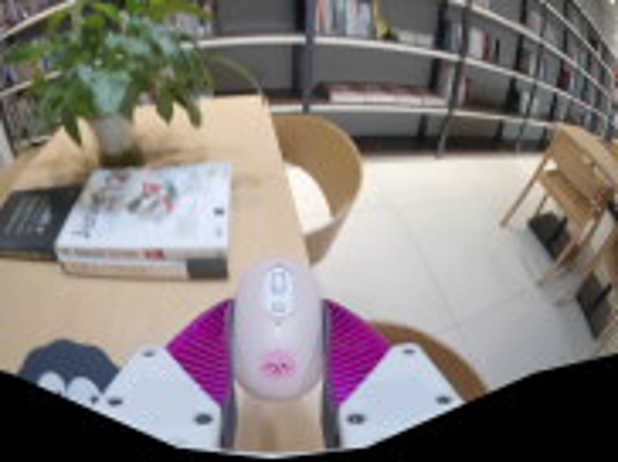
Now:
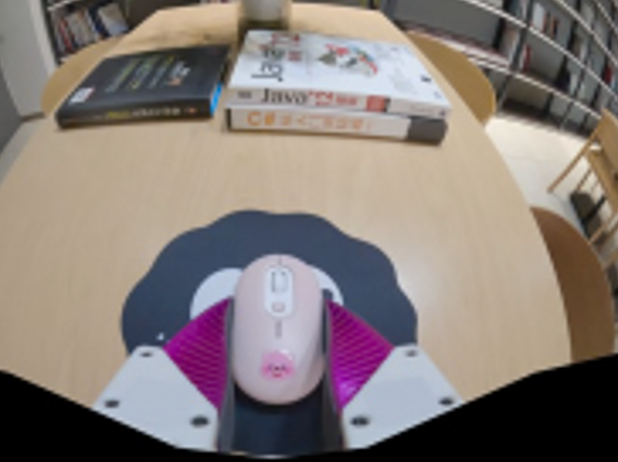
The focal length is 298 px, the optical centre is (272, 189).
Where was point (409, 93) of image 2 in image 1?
[185, 238]
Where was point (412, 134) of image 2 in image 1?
[193, 272]
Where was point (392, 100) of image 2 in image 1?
[164, 250]
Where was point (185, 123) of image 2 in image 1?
[46, 264]
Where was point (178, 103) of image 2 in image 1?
[39, 250]
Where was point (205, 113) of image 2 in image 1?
[54, 258]
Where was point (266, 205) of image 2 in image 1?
[74, 338]
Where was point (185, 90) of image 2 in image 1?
[43, 238]
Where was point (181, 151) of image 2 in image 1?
[40, 289]
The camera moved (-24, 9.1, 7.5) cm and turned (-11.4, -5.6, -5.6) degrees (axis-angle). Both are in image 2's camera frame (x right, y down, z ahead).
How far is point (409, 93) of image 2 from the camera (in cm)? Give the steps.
Same point in image 1: (185, 238)
Lens distortion: too large to triangulate
Depth ≈ 31.1 cm
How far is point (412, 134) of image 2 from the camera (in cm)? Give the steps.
Same point in image 1: (193, 272)
Lens distortion: too large to triangulate
Depth ≈ 32.4 cm
